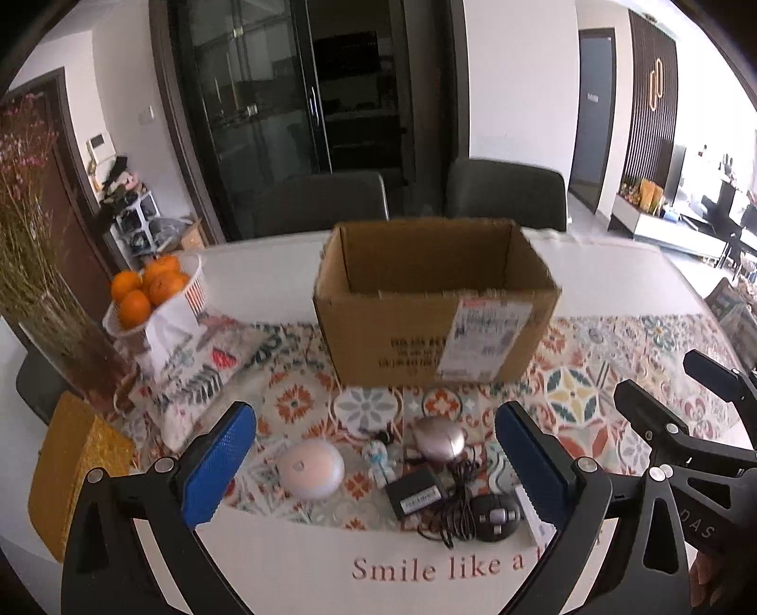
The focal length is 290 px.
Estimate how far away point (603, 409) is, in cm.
29.2
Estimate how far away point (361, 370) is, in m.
0.332
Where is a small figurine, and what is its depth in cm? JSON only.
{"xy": [374, 451], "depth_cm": 28.1}
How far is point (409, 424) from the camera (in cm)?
32.5
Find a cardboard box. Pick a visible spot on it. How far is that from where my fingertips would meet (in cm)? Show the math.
Where the fingertips would meet: at (374, 397), depth ~ 13.1 cm
Cardboard box: at (421, 302), depth ~ 25.0 cm
Forward = object depth - fingertip depth = 25.0 - 13.1 = 11.9 cm
Right of the fingertips ~ 4.1 cm
Down from the fingertips ~ -5.2 cm
Distance = sqrt(forward**2 + right**2 + down**2) = sqrt(11.9**2 + 4.1**2 + (-5.2)**2) = 13.6 cm
